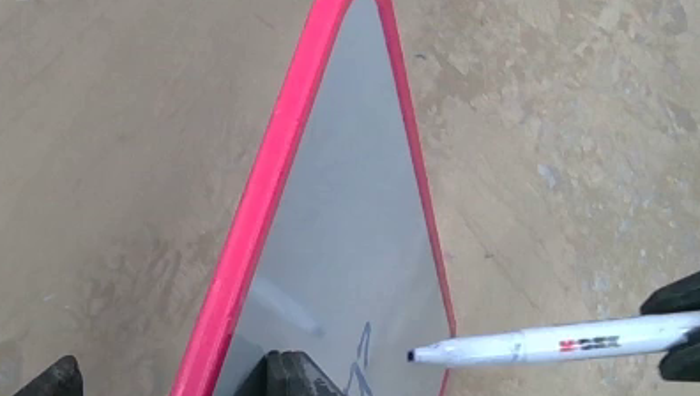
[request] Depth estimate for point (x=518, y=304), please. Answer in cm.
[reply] Roughly 44.9 centimeters
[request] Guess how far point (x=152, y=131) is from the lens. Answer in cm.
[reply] Roughly 45.8 centimeters
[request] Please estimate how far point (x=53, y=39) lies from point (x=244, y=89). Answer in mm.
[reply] Roughly 129 millimeters
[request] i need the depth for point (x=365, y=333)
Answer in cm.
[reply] Roughly 21.8 centimeters
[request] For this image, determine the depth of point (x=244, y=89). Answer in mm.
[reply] Roughly 477 millimeters
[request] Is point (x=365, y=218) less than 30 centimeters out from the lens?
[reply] Yep
